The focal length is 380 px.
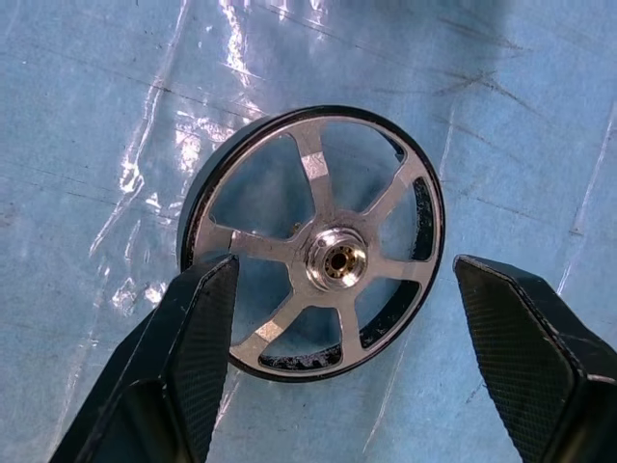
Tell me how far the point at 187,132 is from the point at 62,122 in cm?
3.5

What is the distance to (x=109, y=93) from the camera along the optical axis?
0.363ft

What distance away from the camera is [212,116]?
0.119 m

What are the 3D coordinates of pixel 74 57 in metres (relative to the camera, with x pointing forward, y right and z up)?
(0.108, -0.066, 0.051)

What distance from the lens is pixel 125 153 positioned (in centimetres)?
11.3

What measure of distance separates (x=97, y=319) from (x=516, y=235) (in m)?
0.156

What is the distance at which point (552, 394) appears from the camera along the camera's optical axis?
0.064 metres

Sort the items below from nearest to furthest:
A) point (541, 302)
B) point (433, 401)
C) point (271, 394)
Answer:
point (541, 302), point (271, 394), point (433, 401)

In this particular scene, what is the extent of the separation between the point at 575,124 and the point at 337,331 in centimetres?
13.4

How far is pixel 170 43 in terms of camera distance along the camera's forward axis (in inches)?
4.50

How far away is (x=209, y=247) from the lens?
0.321 ft

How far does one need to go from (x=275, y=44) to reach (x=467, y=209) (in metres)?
0.093

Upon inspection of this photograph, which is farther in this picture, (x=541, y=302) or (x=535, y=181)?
(x=535, y=181)

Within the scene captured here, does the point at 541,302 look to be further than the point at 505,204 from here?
No

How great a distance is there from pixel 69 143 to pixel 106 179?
14 mm

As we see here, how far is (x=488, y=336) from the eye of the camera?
8.7 centimetres

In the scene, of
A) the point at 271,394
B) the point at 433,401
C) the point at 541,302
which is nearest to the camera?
the point at 541,302

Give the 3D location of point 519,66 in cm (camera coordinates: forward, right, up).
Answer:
(15.1, 8.6, 6.8)

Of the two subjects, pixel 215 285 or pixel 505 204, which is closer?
pixel 215 285

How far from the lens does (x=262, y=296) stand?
12.5 centimetres

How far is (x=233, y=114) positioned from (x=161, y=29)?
0.032 m

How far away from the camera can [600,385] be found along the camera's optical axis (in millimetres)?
58

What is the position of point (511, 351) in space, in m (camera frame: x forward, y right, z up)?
(0.076, 0.042, -0.024)
